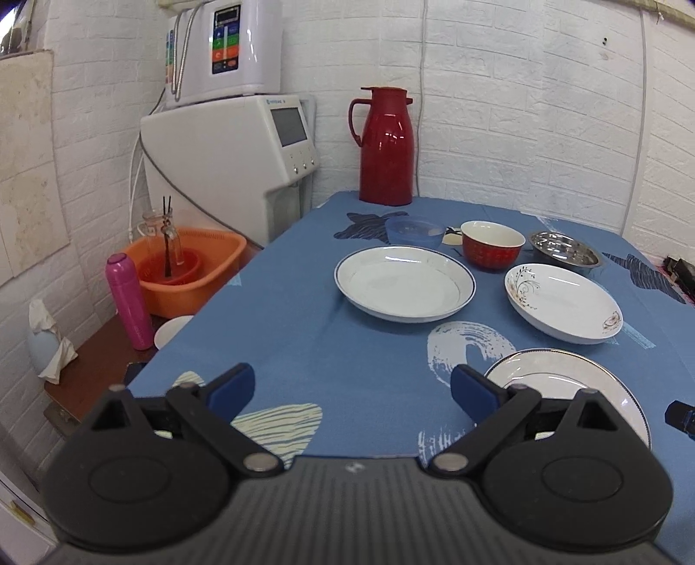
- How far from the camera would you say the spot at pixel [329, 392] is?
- 263 mm
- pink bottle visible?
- yep
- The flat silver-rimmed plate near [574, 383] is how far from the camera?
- 247 mm
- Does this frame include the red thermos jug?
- yep
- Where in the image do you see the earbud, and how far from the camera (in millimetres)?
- not in view
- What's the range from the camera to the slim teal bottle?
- not found
